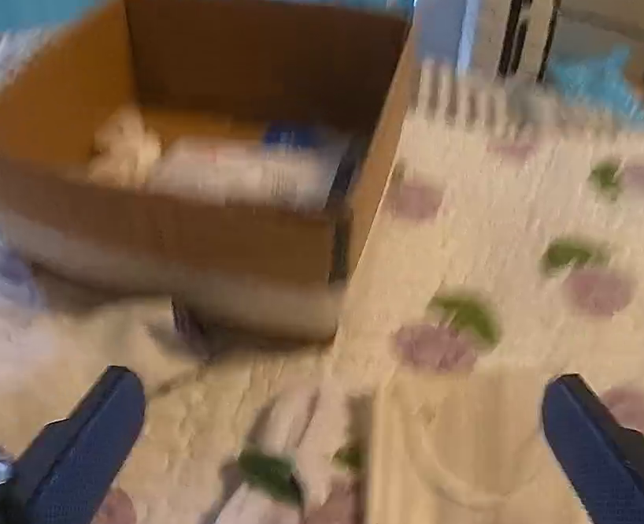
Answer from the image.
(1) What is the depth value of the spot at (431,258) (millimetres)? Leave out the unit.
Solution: 304
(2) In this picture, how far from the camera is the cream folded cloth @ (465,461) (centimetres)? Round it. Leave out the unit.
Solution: 20
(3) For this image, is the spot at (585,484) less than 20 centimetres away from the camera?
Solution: yes
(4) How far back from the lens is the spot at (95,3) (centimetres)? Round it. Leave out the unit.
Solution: 127
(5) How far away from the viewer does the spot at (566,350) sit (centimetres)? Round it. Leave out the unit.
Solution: 25
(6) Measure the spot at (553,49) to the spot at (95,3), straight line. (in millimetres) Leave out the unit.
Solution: 1567
